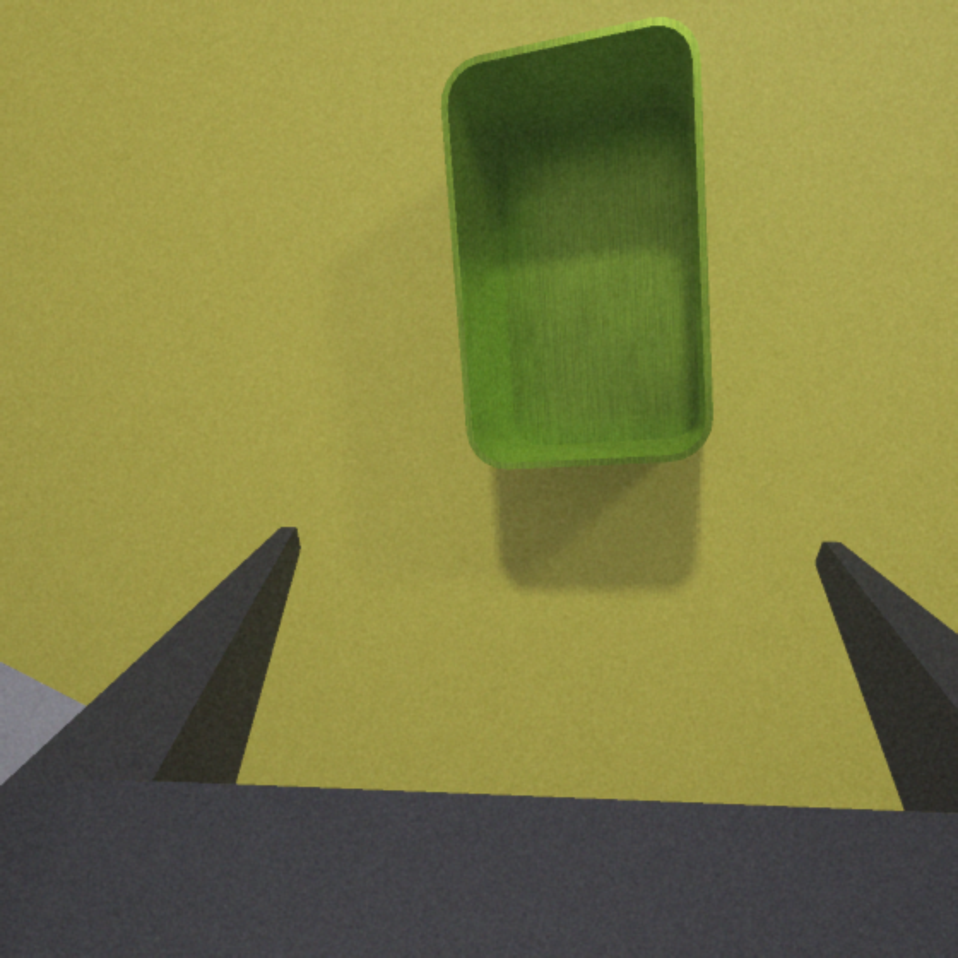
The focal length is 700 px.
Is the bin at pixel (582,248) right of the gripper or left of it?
Right
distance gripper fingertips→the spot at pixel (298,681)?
13.0 in
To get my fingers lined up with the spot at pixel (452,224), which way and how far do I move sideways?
Left by 1.3 in
